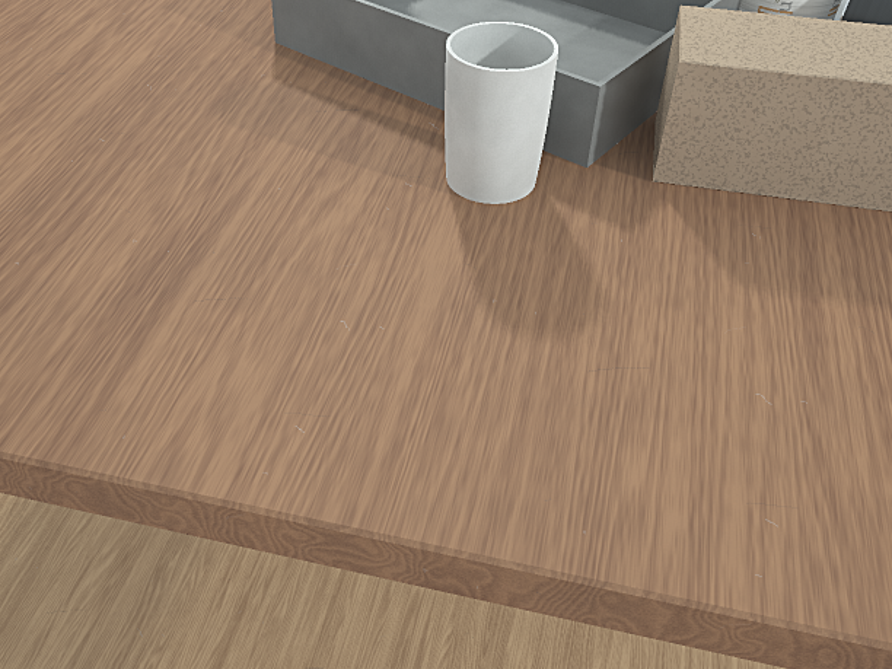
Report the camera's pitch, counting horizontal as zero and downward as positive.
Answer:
42 deg
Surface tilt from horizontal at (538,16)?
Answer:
0 deg
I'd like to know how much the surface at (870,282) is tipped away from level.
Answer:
0 deg
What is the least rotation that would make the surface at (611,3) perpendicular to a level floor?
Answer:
0 deg
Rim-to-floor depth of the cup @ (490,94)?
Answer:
7 cm
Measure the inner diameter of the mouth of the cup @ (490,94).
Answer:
5 cm
